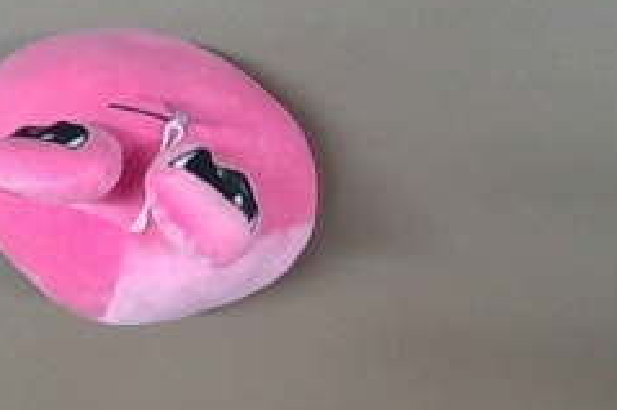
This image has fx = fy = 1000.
Shooting from very close at one fixed distance, which of the pink toy at pixel (x=135, y=174) or the ear at pixel (x=60, y=163) would need more photos stitched together to cover all of it?
the pink toy

If the arm reached for the image centre instead of the ear at pixel (x=60, y=163), which way would it need to shift to reach the ear at pixel (x=60, y=163), left or right?
left

Cutting the print down the middle and keeping only the left piece, would you still have most of the pink toy at pixel (x=135, y=174)?
yes

